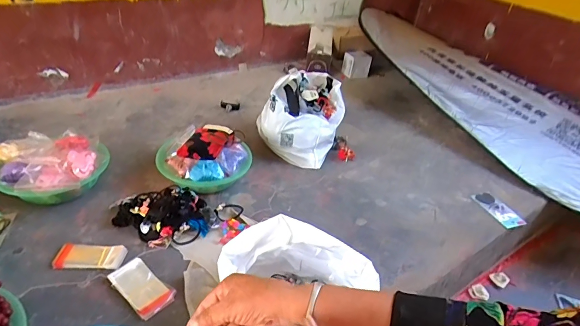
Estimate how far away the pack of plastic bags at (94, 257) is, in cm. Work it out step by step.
Edge pixels: (55, 256), (125, 256)
Physical size ~ 14.3 cm
Apparent size = 125 - 55 = 70 px
Focal length ~ 370 px
Depth = focal length * physical size / apparent size = 370 * 14.3 / 70 = 75.6 cm
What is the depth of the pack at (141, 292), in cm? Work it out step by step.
Edge pixels: (123, 265), (162, 309)
Physical size ~ 11.1 cm
Apparent size = sqrt((162 - 123)**2 + (309 - 265)**2) = 59 px
Depth = focal length * physical size / apparent size = 370 * 11.1 / 59 = 69.6 cm
